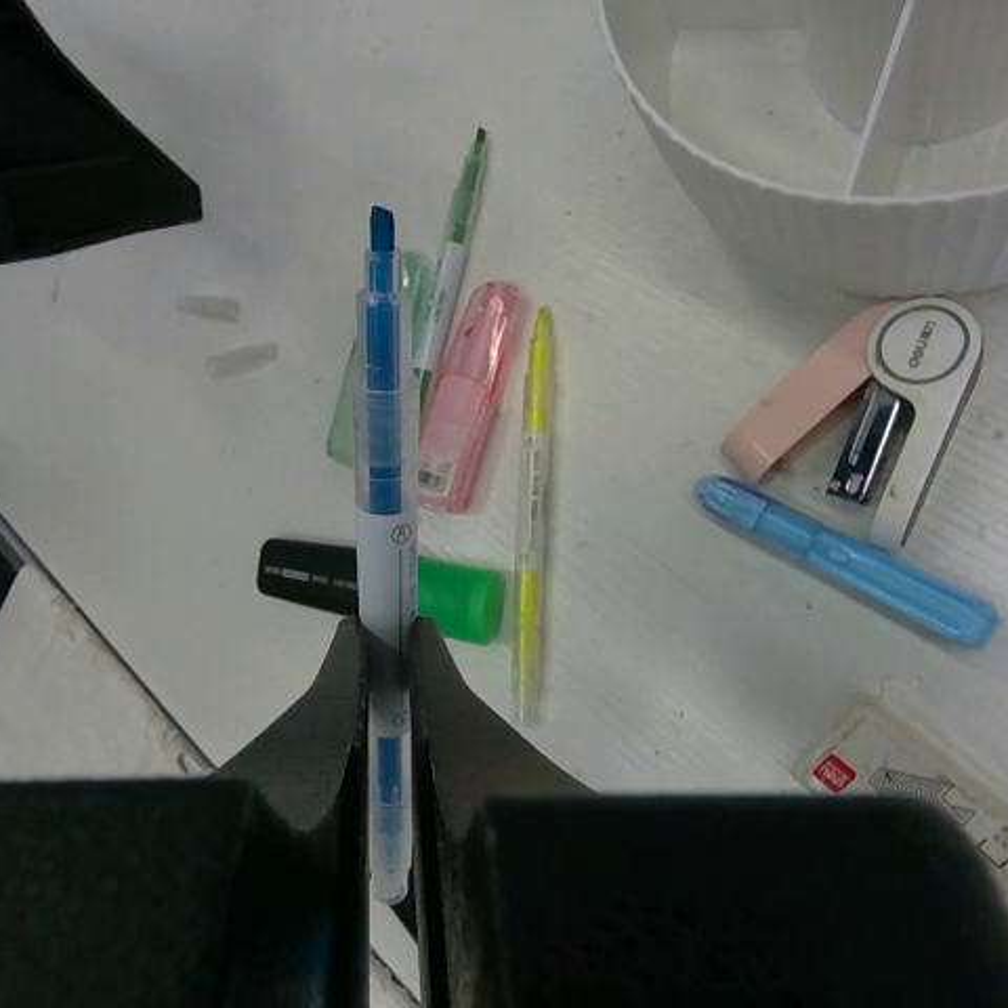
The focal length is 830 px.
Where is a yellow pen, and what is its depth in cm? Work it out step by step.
Position in the image: (534, 505)
Endpoints: (524, 721), (541, 310)
Size in pixels = √((541 − 524)² + (721 − 310)²) = 411 px
Physical size ≈ 14.4 cm
Distance = focal length × physical size ÷ size in pixels = 830 × 14.4 ÷ 411 = 29.1 cm
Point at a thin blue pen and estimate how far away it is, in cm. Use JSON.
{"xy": [389, 400], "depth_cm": 12.1}
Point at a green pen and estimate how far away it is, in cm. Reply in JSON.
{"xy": [450, 271], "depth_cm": 31.0}
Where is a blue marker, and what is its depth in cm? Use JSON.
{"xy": [929, 603], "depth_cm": 21.1}
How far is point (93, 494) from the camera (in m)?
0.407
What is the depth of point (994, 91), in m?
0.193
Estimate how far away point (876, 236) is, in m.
0.176
